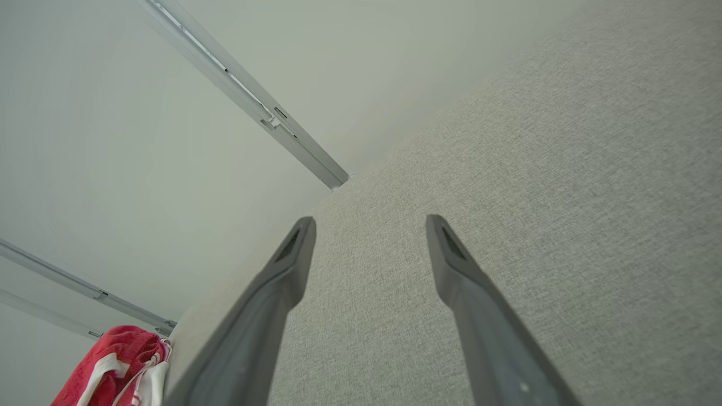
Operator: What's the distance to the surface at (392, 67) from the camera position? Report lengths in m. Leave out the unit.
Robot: 0.631
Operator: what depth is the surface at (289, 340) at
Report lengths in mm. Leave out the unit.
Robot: 281
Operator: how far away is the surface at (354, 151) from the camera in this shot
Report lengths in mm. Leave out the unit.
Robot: 750
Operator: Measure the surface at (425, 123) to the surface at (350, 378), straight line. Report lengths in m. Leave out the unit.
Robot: 0.341
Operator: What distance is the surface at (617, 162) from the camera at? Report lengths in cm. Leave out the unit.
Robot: 17.8
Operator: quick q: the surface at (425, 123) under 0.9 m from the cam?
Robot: yes
